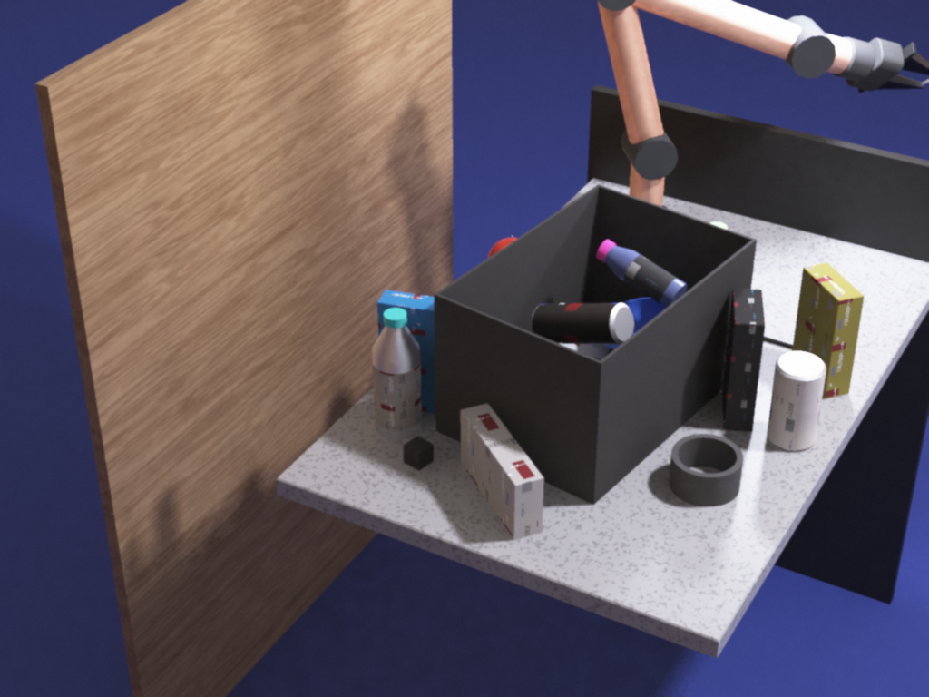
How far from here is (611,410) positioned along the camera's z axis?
2.059m

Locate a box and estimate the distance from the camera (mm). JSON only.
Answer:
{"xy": [502, 471], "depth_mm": 2040}

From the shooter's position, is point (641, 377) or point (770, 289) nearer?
point (641, 377)

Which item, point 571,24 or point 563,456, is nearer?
point 563,456

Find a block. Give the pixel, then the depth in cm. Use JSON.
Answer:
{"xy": [418, 453], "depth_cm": 215.7}

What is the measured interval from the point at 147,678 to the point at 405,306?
0.801 metres

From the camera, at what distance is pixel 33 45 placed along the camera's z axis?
510.6 centimetres

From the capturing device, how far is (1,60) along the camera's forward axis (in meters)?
5.014

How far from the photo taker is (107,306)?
7.273 ft

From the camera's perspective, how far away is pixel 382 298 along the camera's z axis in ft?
7.252

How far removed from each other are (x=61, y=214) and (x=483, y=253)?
79.82 inches

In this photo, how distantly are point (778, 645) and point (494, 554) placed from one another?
105.2 cm

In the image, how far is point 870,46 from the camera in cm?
256.3

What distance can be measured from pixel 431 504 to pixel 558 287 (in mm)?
427

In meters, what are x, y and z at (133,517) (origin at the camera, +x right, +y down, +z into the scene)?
(-0.486, 0.249, 2.412)

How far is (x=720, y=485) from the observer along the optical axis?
2092mm

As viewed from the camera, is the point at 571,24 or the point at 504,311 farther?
the point at 571,24

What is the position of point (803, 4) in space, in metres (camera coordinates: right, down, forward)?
(1.110, -1.128, 5.378)

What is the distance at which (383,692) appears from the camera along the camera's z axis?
281.6cm
